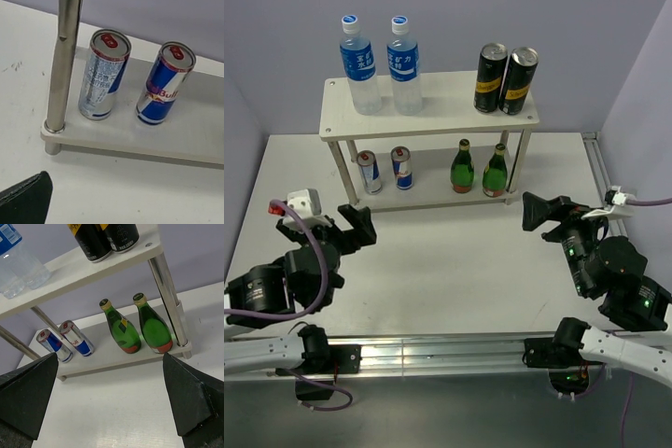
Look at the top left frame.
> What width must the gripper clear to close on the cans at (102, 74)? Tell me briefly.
The cans at (102, 74): about 5.0cm.
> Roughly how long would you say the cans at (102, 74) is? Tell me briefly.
Roughly 13.6cm at its longest.
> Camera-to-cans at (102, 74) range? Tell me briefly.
41.9cm or so.
